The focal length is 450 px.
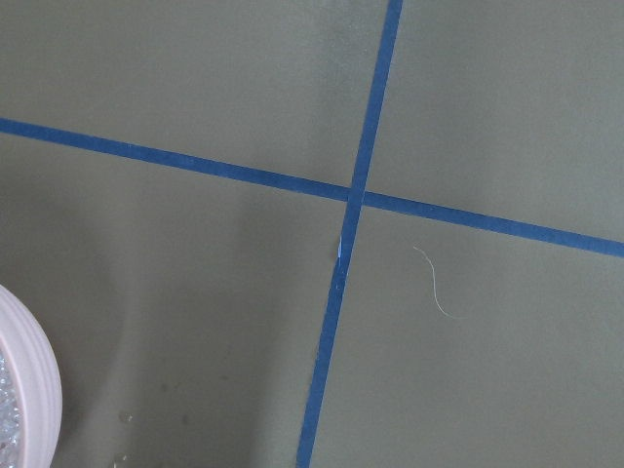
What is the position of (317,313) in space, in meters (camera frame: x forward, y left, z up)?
(0.307, -0.003, -0.055)

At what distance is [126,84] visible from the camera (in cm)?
31.7

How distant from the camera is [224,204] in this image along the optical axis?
0.312 m

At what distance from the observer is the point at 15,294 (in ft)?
1.006

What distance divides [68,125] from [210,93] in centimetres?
10.1

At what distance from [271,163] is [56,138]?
0.497ft

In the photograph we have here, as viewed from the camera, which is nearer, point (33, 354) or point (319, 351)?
point (33, 354)

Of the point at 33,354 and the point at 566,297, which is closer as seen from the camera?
the point at 33,354

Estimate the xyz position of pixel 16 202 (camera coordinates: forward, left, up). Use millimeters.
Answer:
(311, 206, 21)

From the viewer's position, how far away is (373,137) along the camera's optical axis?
0.315 m

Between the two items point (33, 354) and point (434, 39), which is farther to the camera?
point (434, 39)

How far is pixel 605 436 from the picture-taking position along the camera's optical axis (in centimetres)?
30.3

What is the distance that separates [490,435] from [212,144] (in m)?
0.275

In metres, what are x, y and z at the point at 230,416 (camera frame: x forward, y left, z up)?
(0.302, 0.055, -0.124)

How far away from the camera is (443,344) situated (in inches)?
12.06

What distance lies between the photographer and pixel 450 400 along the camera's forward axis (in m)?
0.304

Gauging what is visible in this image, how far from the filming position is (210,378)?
0.304 meters

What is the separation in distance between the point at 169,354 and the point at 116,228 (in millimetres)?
93

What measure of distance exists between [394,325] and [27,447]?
0.215 metres

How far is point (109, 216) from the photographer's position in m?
0.311

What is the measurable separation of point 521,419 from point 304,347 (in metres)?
0.154
